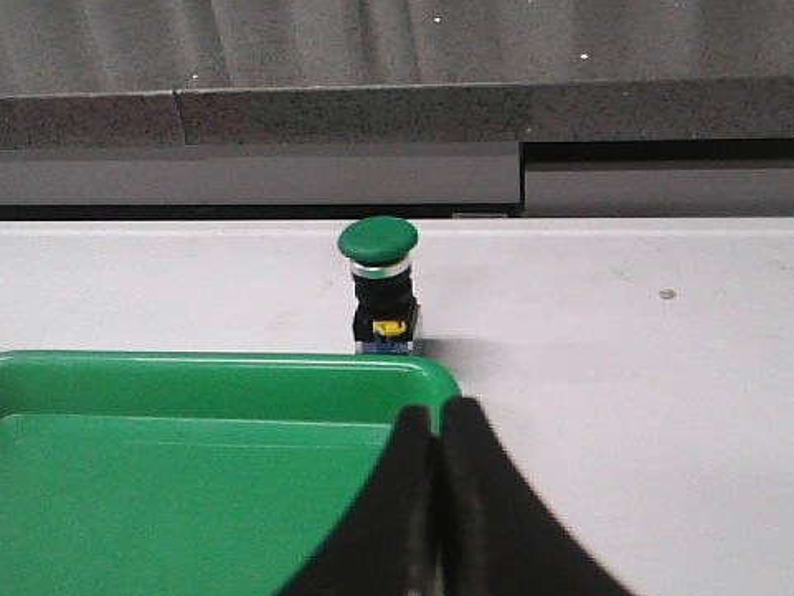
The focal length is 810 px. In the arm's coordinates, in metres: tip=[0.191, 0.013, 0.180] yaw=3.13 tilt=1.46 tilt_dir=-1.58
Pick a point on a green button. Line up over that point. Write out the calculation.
Green button: at (375, 240)
Spot straight below the gripper: below the image
Offset right in the image ≈ -0.037 m
Offset up in the image ≈ 0.254 m
Image right, in the arm's axes = (cos(yaw), sin(yaw)) = (cos(3.13), sin(3.13)) = (-1.000, 0.012)
Image up, in the arm's axes = (-sin(yaw), cos(yaw)) = (-0.012, -1.000)
Move = offset right · image right + offset up · image up = -0.037 · (-1.000, 0.012) + 0.254 · (-0.012, -1.000) = (0.034, -0.254) m
New position = tip + move = (0.191, 0.013) + (0.034, -0.254) = (0.225, -0.241) m
Length of the move = √(0.034² + (-0.254)²) = 0.256 m
Lined up before the move (within 0.02 m)? 0.256 ≥ 0.02, so no
